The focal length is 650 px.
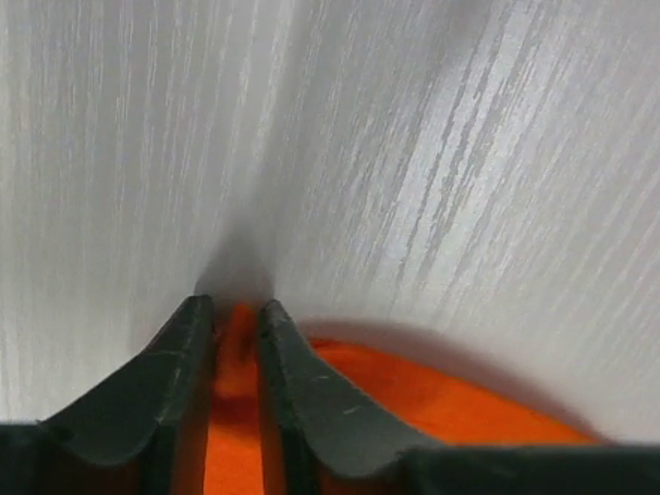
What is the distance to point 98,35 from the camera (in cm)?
11.3

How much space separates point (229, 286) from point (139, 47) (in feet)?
0.186

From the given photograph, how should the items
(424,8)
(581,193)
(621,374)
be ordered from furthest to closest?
(621,374) → (581,193) → (424,8)

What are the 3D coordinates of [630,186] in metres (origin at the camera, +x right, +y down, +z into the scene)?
(0.061, -0.013, 0.143)

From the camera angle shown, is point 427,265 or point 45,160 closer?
point 45,160

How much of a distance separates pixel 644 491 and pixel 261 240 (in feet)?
0.363

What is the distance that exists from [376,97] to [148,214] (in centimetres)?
5.3

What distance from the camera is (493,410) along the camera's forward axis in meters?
0.167

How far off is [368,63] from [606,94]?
0.046m

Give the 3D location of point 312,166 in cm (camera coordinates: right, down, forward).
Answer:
(-0.4, -1.6, 13.2)

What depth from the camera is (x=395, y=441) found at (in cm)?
7.7

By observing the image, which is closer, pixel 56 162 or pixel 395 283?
pixel 56 162

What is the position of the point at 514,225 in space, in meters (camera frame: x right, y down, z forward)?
(0.038, -0.005, 0.145)

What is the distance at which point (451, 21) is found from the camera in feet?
0.394

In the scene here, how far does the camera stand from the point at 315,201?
13.7 centimetres

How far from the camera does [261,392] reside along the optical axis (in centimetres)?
12.9

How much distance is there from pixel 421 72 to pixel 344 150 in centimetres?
2.1

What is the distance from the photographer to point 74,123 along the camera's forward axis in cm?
12.1

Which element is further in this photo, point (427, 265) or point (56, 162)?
point (427, 265)

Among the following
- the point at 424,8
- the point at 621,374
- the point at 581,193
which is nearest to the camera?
the point at 424,8

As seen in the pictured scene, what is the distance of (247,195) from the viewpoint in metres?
0.134

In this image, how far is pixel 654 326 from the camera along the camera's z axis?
0.541 feet

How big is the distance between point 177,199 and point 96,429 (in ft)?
0.222
